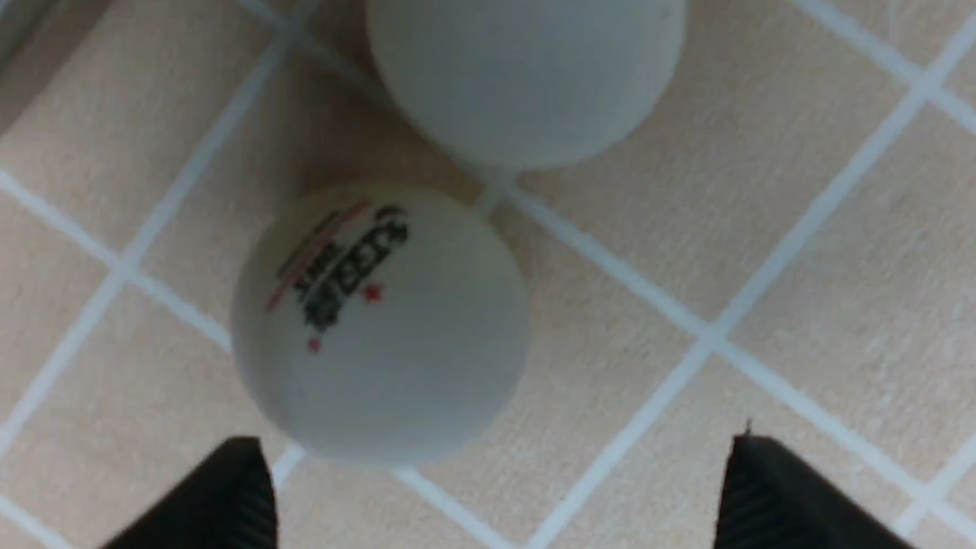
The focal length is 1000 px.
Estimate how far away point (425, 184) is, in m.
0.15
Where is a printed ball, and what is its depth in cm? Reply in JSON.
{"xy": [379, 326], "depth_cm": 12.2}
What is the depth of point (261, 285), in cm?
12.9
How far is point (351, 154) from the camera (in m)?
0.15
